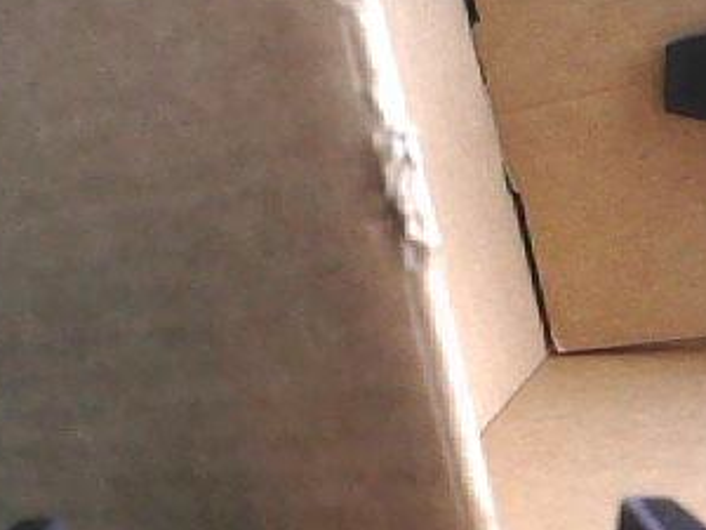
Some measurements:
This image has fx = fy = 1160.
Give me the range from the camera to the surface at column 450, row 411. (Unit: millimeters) approx. 112mm
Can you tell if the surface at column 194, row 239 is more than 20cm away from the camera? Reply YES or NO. NO
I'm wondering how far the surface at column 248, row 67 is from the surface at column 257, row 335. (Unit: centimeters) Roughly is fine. approx. 3cm
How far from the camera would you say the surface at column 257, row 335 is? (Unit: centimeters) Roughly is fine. approx. 12cm
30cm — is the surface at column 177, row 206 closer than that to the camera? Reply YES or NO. YES
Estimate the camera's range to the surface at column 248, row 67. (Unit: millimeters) approx. 112mm
